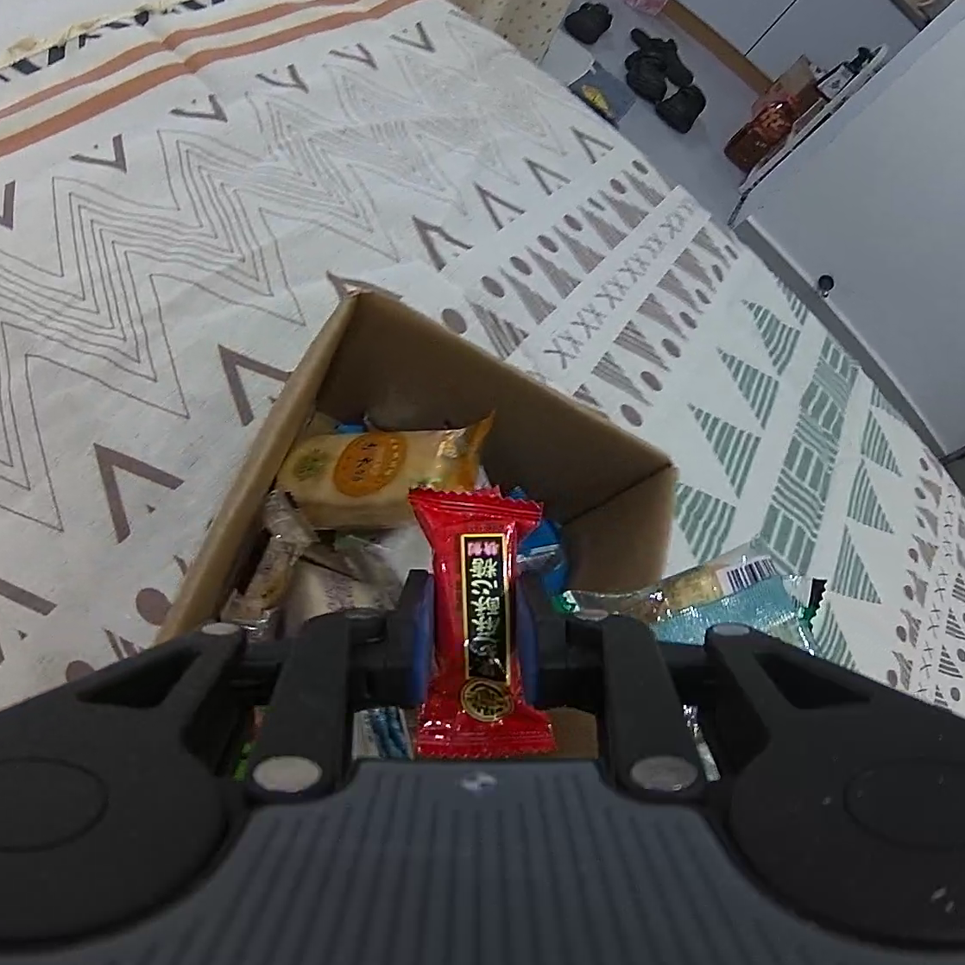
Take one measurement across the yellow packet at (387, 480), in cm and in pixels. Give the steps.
Physical span ≈ 3.7 cm
Edges: (381, 431), (393, 526)
Span in the image = sqrt((393 - 381)^2 + (526 - 431)^2) = 96 px
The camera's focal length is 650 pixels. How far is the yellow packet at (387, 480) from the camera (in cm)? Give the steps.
Distance = focal length * physical span / span in the image = 650 * 3.7 / 96 = 25.1 cm
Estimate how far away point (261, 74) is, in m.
0.42
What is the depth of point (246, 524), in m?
0.22
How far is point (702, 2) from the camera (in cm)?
206.3
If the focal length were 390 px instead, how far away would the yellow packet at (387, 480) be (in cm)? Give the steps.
Distance = focal length * physical span / span in the image = 390 * 3.7 / 96 = 15.0 cm
